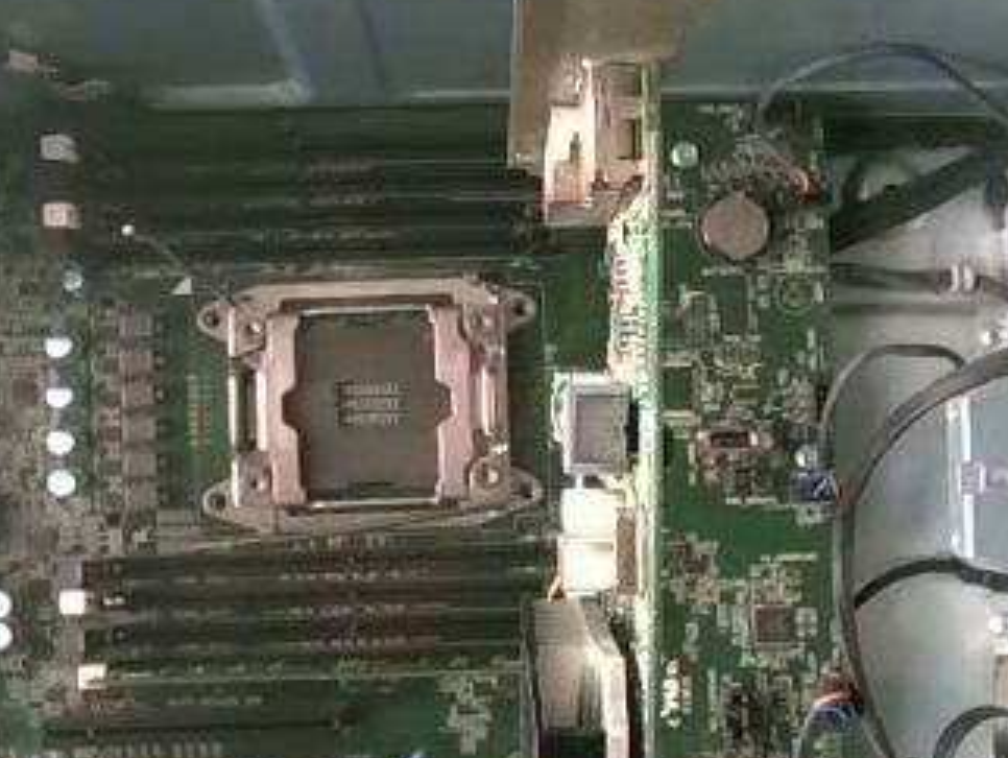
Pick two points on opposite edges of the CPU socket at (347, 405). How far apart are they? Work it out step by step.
Physical size ≈ 8.2 cm
Edge pixels: (232, 410), (505, 400)
Size in the image = √((505 − 232)² + (410 − 400)²) = 273 px
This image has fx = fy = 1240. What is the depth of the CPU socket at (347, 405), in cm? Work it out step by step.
Distance from the camera = focal length × physical size ÷ size in the image = 1240 × 8.2 ÷ 273 = 37.2 cm
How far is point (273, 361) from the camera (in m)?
0.372
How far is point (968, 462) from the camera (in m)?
0.302
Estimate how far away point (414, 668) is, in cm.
37.5
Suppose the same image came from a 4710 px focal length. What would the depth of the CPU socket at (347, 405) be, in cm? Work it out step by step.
Distance from the camera = focal length × physical size ÷ size in the image = 4710 × 8.2 ÷ 273 = 141.5 cm
